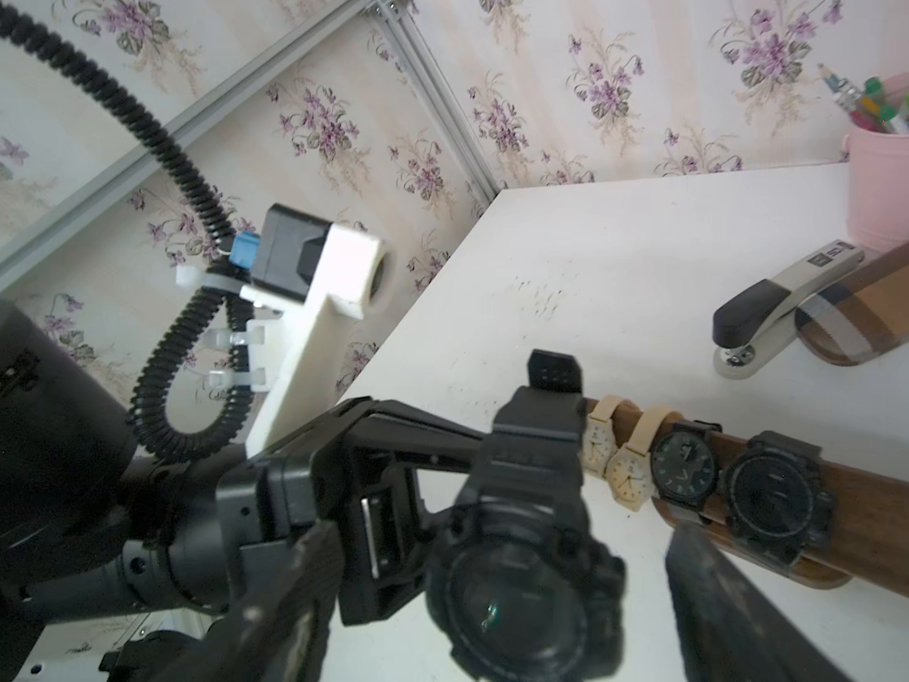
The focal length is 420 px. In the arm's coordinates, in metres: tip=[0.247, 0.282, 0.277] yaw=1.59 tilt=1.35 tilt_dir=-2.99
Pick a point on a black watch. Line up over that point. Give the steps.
Black watch: at (509, 588)
Where the gripper would land: (513, 557)
Offset right in the image: about -0.005 m
Offset up in the image: about -0.004 m
Image right, in the arm's axes = (cos(yaw), sin(yaw)) = (cos(1.59), sin(1.59)) = (-0.019, 1.000)
Image up, in the arm's axes = (-sin(yaw), cos(yaw)) = (-1.000, -0.019)
Move = offset right * image right + offset up * image up = -0.005 * (-0.019, 1.000) + (-0.004) * (-1.000, -0.019) = (0.004, -0.005) m
Goal = tip + move = (0.247, 0.282) + (0.004, -0.005) = (0.251, 0.277) m
Distance to move = sqrt(0.004^2 + (-0.005)^2) = 0.006 m
Lined up to begin with (within 0.02 m)? 0.006 < 0.02, so yes
